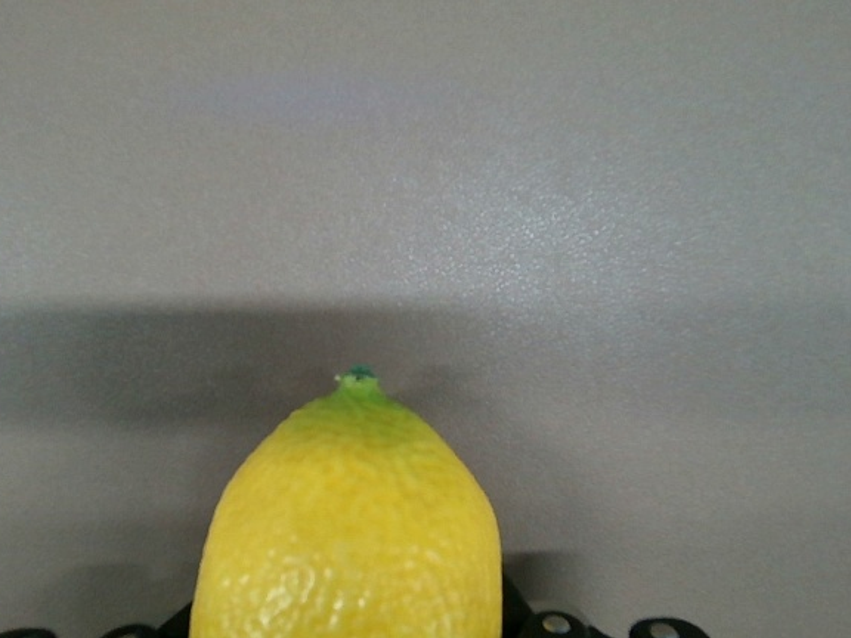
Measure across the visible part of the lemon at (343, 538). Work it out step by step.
Physical size ≈ 5.7 cm
Opposite edges: (207, 538), (498, 538)
Size in the image = 498 - 207 = 291 px
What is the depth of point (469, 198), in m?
0.14
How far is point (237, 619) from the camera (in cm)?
9.4
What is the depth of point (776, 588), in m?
0.15
